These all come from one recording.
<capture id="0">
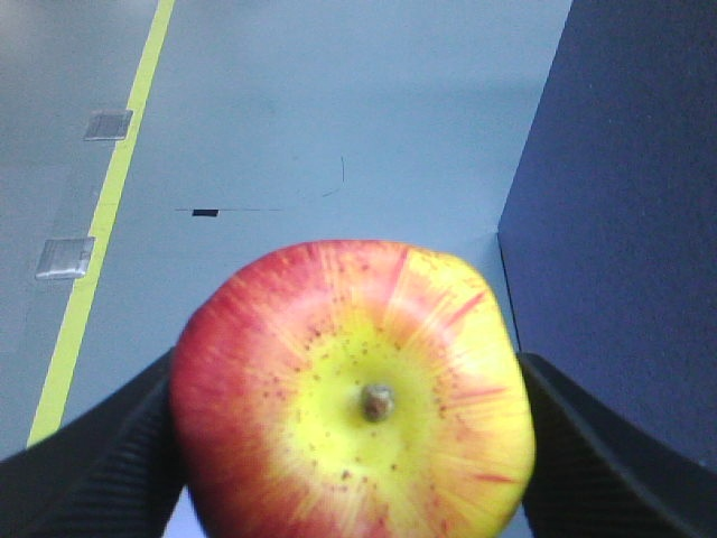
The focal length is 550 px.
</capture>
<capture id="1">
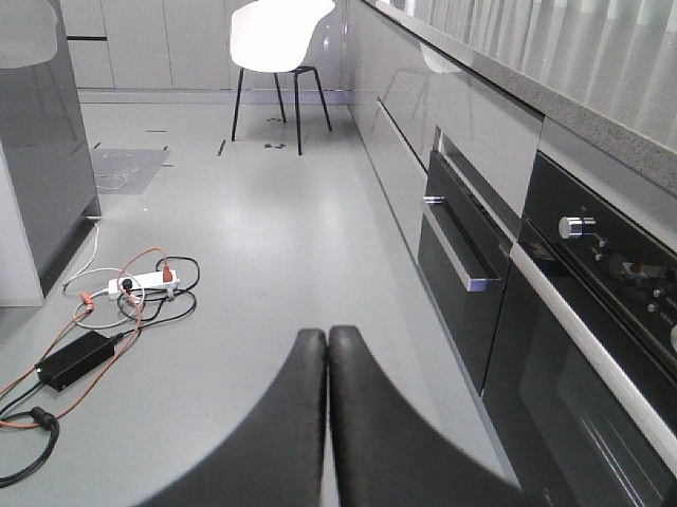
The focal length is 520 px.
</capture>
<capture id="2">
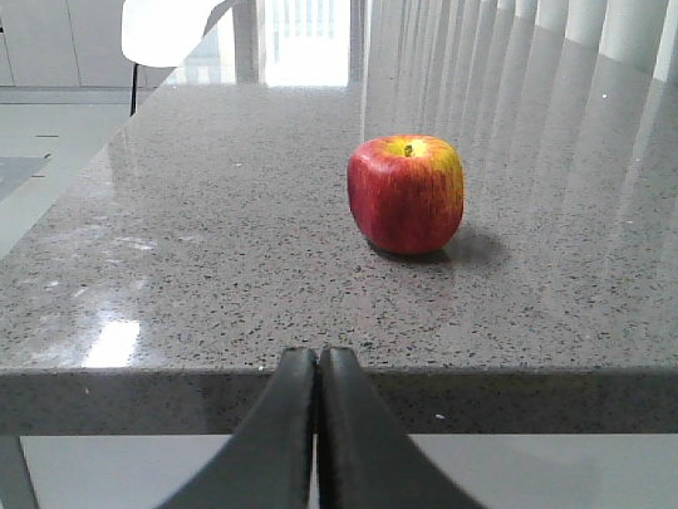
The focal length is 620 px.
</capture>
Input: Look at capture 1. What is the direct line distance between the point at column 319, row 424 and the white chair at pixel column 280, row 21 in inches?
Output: 120.2
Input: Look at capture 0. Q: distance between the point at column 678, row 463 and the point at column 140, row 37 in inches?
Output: 77.9
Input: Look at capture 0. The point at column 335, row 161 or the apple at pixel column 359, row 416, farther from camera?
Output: point at column 335, row 161
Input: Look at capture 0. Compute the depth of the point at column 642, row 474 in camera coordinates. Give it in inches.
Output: 3.2
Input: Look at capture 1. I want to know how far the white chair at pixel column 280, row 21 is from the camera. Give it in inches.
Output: 113.6
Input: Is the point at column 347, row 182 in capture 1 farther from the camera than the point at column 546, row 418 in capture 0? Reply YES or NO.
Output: YES.
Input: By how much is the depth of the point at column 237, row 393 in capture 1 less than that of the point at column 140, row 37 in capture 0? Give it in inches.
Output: 16.8
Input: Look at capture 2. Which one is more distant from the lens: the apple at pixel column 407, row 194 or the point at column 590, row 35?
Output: point at column 590, row 35
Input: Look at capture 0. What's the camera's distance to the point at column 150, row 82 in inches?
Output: 65.3
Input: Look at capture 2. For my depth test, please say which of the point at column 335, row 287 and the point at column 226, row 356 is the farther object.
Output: point at column 335, row 287
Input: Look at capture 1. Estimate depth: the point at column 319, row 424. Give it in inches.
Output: 3.2
